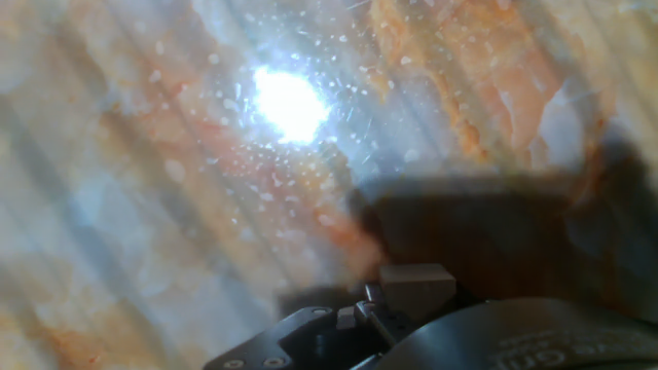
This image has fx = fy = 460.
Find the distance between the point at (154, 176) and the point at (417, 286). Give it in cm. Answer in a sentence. The point at (417, 286) lies at a distance from the point at (154, 176) of about 13.2cm.
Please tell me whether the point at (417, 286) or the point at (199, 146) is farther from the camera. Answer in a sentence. In terms of distance to the camera, between the point at (417, 286) and the point at (199, 146) the larger belongs to the point at (199, 146).
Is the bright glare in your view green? No, the bright glare is white.
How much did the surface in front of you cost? Can't tell from a photo.
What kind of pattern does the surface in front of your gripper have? It has a marbled, stone-like pattern in orange, cream and grey, with blurry diagonal bands across it.
